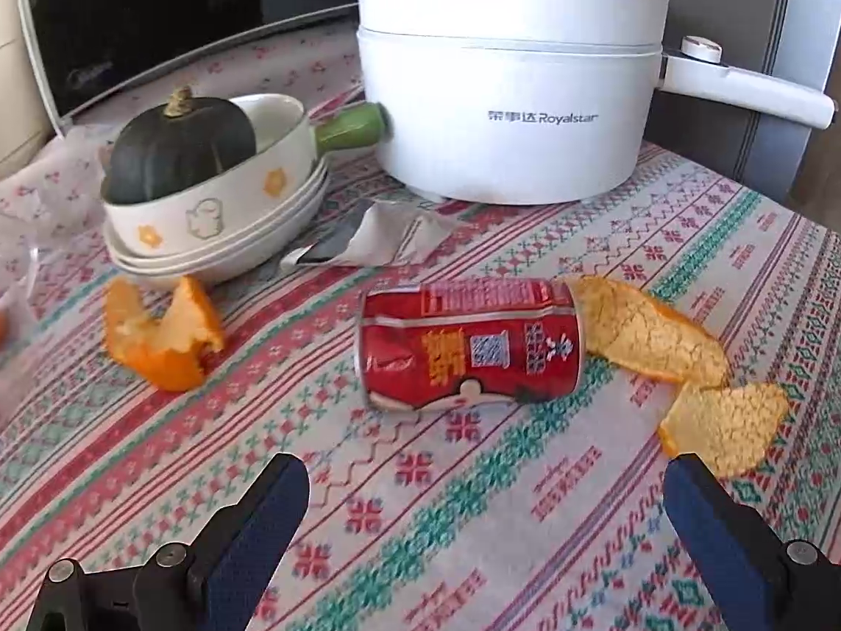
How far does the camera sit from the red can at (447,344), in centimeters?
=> Roughly 16.4 cm from the viewpoint.
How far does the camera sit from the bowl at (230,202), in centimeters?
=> Roughly 20.8 cm from the viewpoint.
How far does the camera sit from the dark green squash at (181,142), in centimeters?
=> Roughly 19.0 cm from the viewpoint.
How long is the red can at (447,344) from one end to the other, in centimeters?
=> I'd guess 8.4 cm.
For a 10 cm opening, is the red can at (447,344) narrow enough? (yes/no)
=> yes
